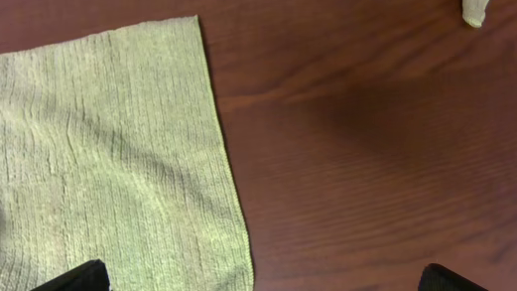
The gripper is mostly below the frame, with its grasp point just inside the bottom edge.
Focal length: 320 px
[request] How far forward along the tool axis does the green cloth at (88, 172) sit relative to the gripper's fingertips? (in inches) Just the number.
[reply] 8.4
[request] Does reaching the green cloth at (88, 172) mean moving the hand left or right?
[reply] left
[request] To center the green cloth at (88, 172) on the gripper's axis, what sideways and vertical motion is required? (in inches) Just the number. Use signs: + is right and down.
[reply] (-6.8, 2.4)
